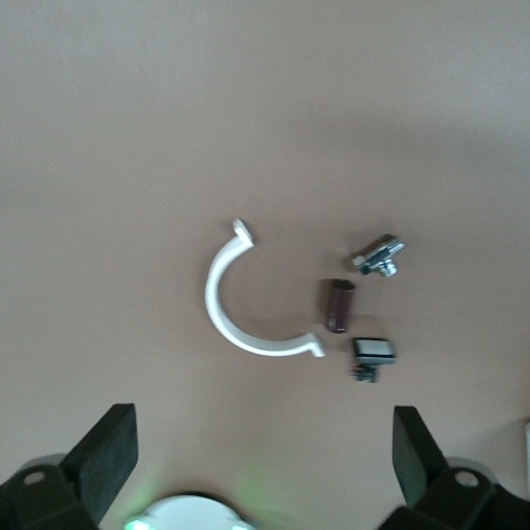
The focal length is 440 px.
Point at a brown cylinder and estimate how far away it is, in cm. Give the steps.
Location: (341, 288)
Edges: (335, 331), (344, 279)
Size in pixels = √((344 − 335)² + (331 − 279)²) = 53 px
Physical size ≈ 6.5 cm
Depth = focal length × physical size / size in pixels = 440 × 6.5 / 53 = 54.0 cm
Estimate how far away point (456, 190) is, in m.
0.498
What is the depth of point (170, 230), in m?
0.496
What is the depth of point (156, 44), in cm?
42.0
